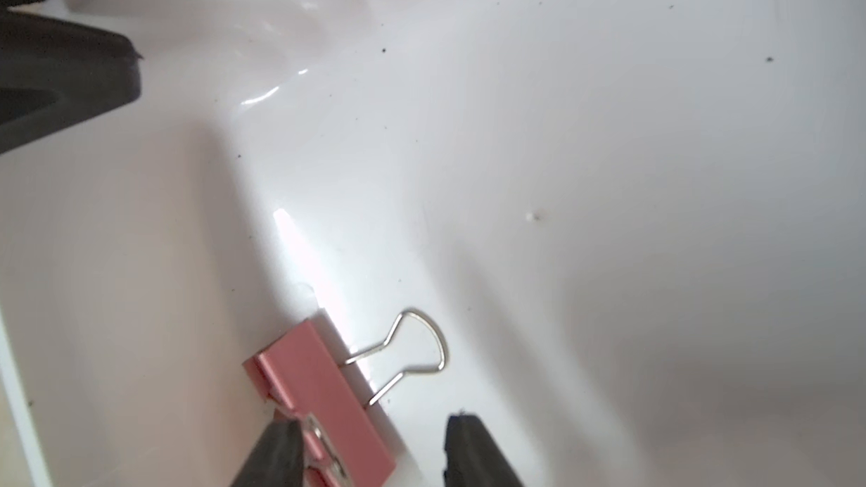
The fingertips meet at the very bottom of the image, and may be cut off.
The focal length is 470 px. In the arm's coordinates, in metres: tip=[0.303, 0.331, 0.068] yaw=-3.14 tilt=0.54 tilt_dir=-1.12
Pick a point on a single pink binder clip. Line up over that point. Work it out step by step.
Single pink binder clip: pixel (325, 409)
Where the gripper would land: (413, 365)
Gap right in the image ≈ -0.024 m
Gap up in the image ≈ -0.011 m
Image right, in the arm's axes = (cos(yaw), sin(yaw)) = (cos(-3.14), sin(-3.14)) = (-1.000, -0.002)
Image up, in the arm's axes = (-sin(yaw), cos(yaw)) = (0.002, -1.000)
Move = gap right × image right + gap up × image up = -0.024 × (-1.000, -0.002) + (-0.011) × (0.002, -1.000) = (0.024, 0.011) m
Target = tip + move = (0.303, 0.331) + (0.024, 0.011) = (0.327, 0.342) m
Length of the move = √(0.024² + 0.011²) = 0.026 m
Already lined up (within 0.02 m)? 0.026 ≥ 0.02, so no
